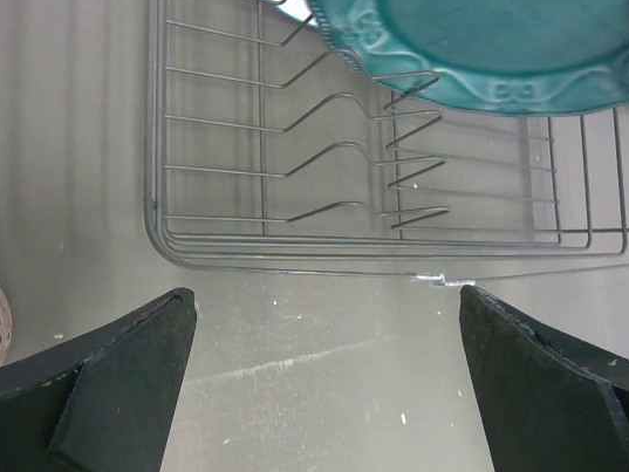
The dish rack at 291,165 is fixed in place; which horizontal direction should the teal scalloped plate at 522,36 be shifted to reach it?
Answer:
Left
with the teal scalloped plate at 522,36 as reference, is the dish rack at 291,165 up or down in the image
Answer:
Down
Would the fingertips end up beyond the dish rack at 291,165 if the gripper moved forward exactly 0.07m? Return a boolean.
Answer:
False
